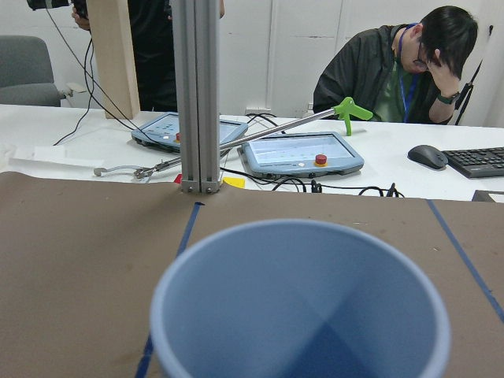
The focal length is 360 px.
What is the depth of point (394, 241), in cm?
53.7
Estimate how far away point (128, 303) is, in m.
0.418
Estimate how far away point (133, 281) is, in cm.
45.0
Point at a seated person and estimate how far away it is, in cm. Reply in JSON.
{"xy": [409, 71], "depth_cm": 140.1}
